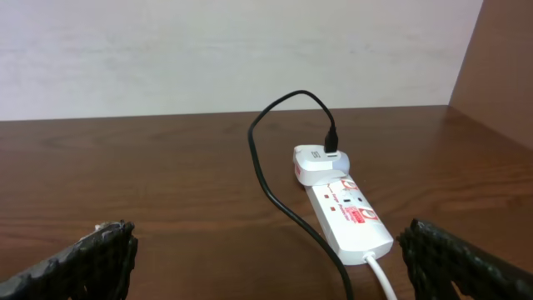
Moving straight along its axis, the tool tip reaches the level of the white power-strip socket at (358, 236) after 143 mm.
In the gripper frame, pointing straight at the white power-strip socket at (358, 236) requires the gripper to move down.
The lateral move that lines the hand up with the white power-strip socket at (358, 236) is 96 mm right.
